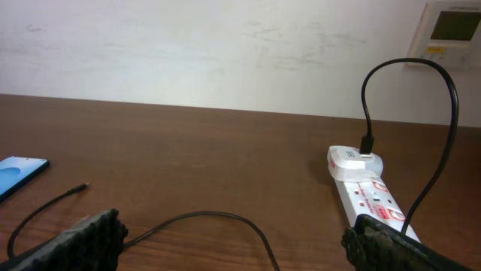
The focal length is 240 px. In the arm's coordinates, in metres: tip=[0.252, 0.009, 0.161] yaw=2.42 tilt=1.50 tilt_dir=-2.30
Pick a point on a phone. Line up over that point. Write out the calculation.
Phone: pixel (20, 168)
Going straight down, the gripper lands: below the image
Error right in the image ≈ -0.336 m
Error up in the image ≈ 0.236 m
Image right, in the arm's axes = (cos(yaw), sin(yaw)) = (cos(2.42), sin(2.42)) = (-0.751, 0.661)
Image up, in the arm's axes = (-sin(yaw), cos(yaw)) = (-0.661, -0.751)
Move = error right * image right + error up * image up = -0.336 * (-0.751, 0.661) + 0.236 * (-0.661, -0.751) = (0.096, -0.399) m
New position = tip + move = (0.252, 0.009) + (0.096, -0.399) = (0.348, -0.390) m
Length of the move = sqrt(0.096^2 + (-0.399)^2) = 0.410 m
Lined up before moving (within 0.02 m)? 0.410 >= 0.02, so no
